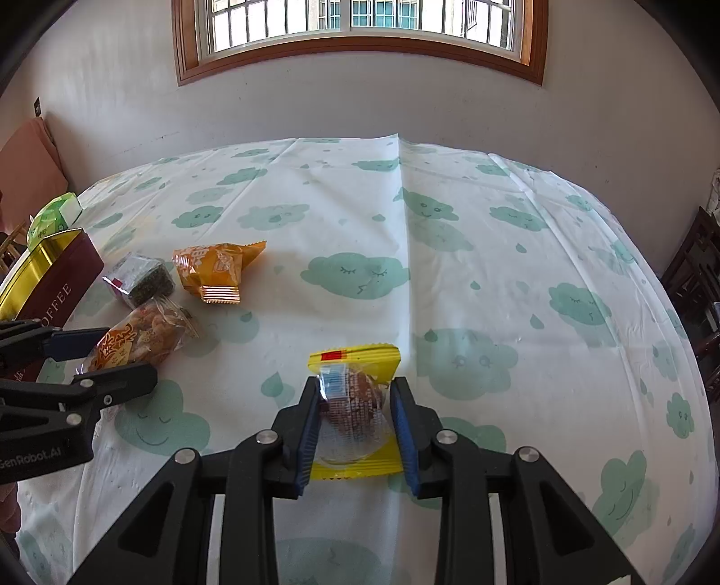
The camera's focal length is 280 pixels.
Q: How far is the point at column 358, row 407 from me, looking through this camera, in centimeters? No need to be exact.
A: The depth is 10 cm.
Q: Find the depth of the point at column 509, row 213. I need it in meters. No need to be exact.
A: Somewhere near 0.25 m.
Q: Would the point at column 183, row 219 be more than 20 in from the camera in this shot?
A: no
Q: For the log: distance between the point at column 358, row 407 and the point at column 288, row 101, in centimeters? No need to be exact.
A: It comes to 118 cm.
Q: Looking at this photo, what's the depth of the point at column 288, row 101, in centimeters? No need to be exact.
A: 85 cm from the camera.
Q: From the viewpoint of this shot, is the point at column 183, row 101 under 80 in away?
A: yes
